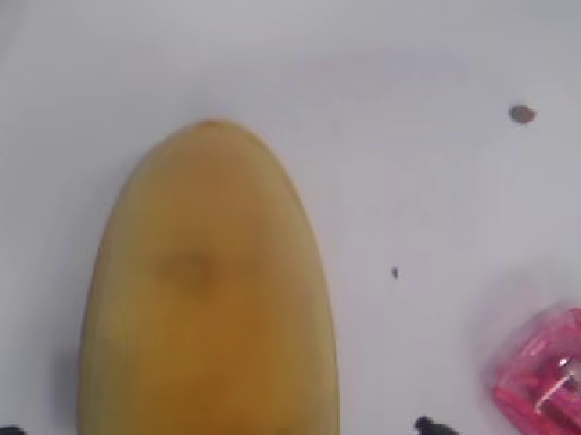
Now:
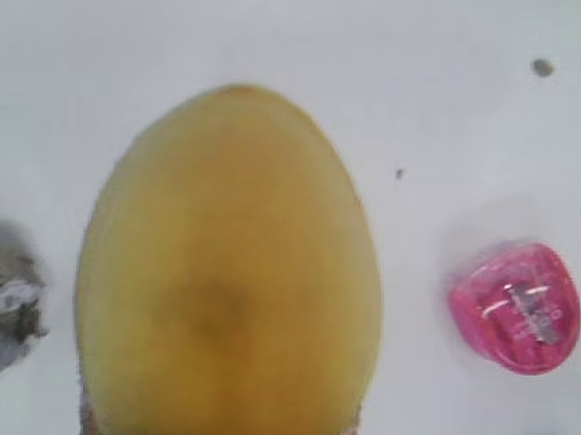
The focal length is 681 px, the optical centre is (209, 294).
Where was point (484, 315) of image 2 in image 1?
[539, 408]
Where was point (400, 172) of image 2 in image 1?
[395, 271]
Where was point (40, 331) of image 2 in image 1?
out of view
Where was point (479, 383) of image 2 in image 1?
out of view
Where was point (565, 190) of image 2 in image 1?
out of view
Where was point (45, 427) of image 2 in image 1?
out of view
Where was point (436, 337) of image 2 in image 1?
out of view
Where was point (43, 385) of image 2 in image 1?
out of view
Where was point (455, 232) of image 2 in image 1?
[476, 319]
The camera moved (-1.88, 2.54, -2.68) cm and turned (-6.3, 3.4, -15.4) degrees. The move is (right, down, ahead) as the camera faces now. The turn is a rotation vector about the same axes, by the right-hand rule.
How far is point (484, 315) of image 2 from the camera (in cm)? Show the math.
In image 1: (539, 408)
Lens distortion: small
Corrected for the turn = (539, 408) rotated by (6.3, -3.4, 15.4) degrees = (455, 405)
Disparity in y = 405 − 315 = 90 px
Pixels from centre = 405 − 294 = 111 px
Depth = (focal length × move down − pixels from centre × move ahead) / disparity = (681 × 2.54 − 111 × (-2.68)) / 90 = (1729.74 − (-297.48)) / 90 = 2027.22 / 90 = 22.5 cm
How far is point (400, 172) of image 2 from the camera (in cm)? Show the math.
In image 1: (395, 271)
Lens distortion: small
Corrected for the turn = (395, 271) rotated by (6.3, -3.4, 15.4) degrees = (363, 242)
Disparity in y = 242 − 172 = 70 px
Pixels from centre = 242 − 294 = -52 px
Depth = (focal length × move down − pixels from centre × move ahead) / disparity = (681 × 2.54 − (-52) × (-2.68)) / 70 = (1729.74 − 139.36) / 70 = 1590.38 / 70 = 22.7 cm
